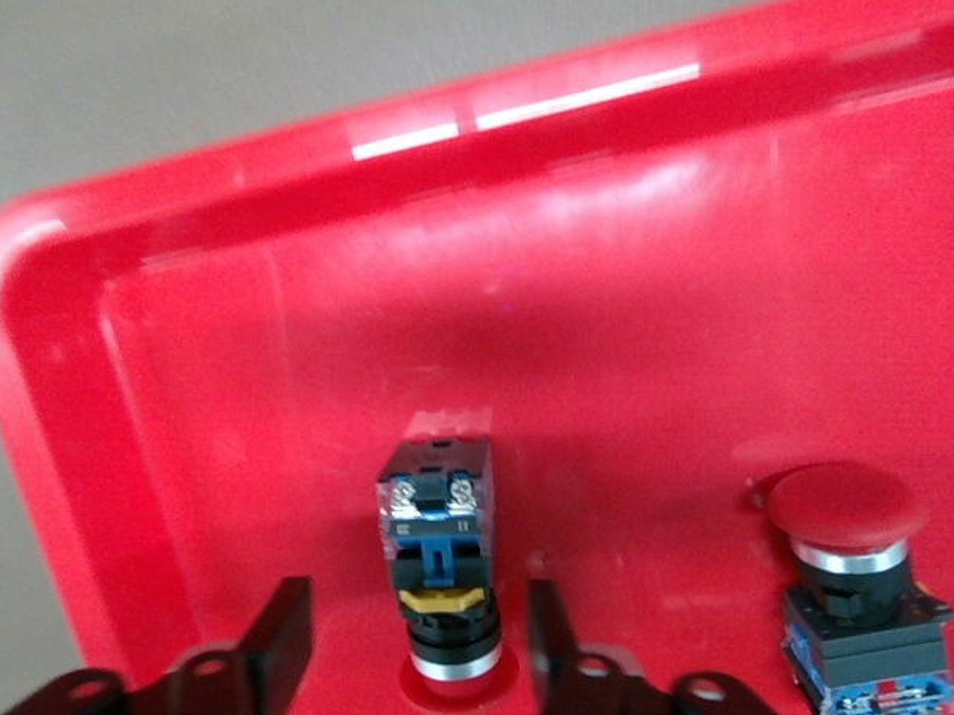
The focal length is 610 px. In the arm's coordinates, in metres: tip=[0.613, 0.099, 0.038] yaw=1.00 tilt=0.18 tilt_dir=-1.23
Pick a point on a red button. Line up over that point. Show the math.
Red button: at (439, 569)
Where the gripper would land: (423, 590)
Error right in the image ≈ 0.005 m
Error up in the image ≈ 0.005 m
Image right, in the arm's axes = (cos(yaw), sin(yaw)) = (cos(1.00), sin(1.00)) = (0.540, 0.841)
Image up, in the arm's axes = (-sin(yaw), cos(yaw)) = (-0.841, 0.540)
Move = error right · image right + error up · image up = 0.005 · (0.540, 0.841) + 0.005 · (-0.841, 0.540) = (-0.002, 0.007) m
Target = tip + move = (0.613, 0.099) + (-0.002, 0.007) = (0.611, 0.106) m
Length of the move = √((-0.002)² + 0.007²) = 0.007 m
Lined up before the move (within 0.02 m)? 0.007 < 0.02, so yes
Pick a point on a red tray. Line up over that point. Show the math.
Red tray: at (41, 450)
Where the gripper would land: (423, 590)
Error right in the image ≈ -0.114 m
Error up in the image ≈ 0.039 m
Image right, in the arm's axes = (cos(yaw), sin(yaw)) = (cos(1.00), sin(1.00)) = (0.540, 0.841)
Image up, in the arm's axes = (-sin(yaw), cos(yaw)) = (-0.841, 0.540)
Move = error right · image right + error up · image up = -0.114 · (0.540, 0.841) + 0.039 · (-0.841, 0.540) = (-0.094, -0.075) m
Target = tip + move = (0.613, 0.099) + (-0.094, -0.075) = (0.519, 0.024) m
Length of the move = √((-0.094)² + (-0.075)²) = 0.120 m
Lined up before the move (within 0.02 m)? 0.120 ≥ 0.02, so no
